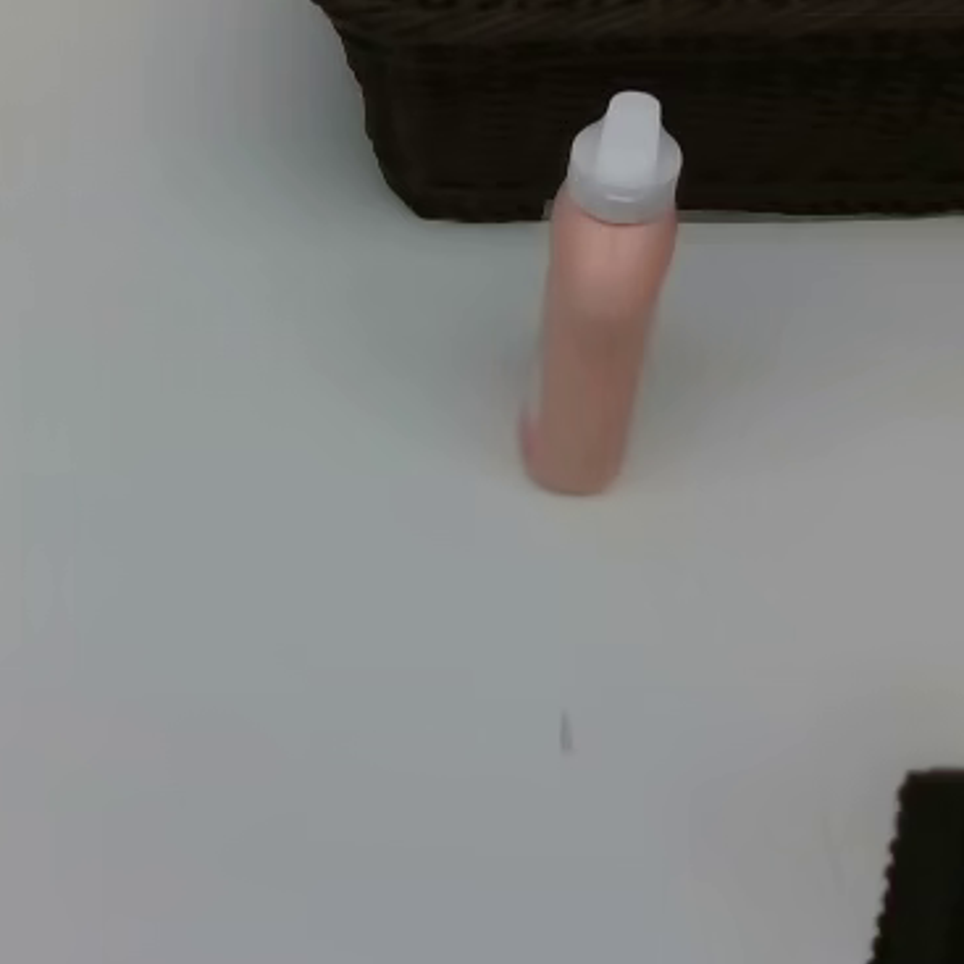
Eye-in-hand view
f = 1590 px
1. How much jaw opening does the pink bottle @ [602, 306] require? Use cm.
2.8
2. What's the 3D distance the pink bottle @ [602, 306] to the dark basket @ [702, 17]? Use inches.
4.2
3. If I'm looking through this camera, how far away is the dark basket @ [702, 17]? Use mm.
459
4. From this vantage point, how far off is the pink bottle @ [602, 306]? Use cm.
40.8
